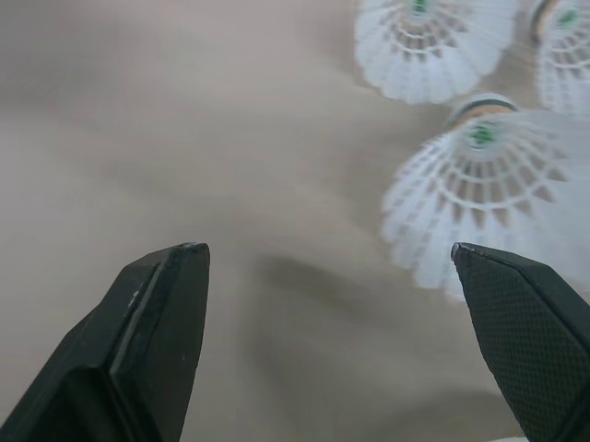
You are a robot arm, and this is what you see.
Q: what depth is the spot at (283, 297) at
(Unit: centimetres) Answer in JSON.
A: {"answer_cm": 10.8}
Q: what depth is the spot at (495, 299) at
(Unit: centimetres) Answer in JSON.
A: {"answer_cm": 7.9}
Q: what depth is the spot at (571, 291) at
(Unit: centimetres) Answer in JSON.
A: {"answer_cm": 6.7}
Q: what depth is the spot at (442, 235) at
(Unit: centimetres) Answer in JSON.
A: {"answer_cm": 12.2}
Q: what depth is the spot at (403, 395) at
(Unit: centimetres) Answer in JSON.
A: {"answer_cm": 8.8}
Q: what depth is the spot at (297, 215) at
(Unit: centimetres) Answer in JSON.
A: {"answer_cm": 12.6}
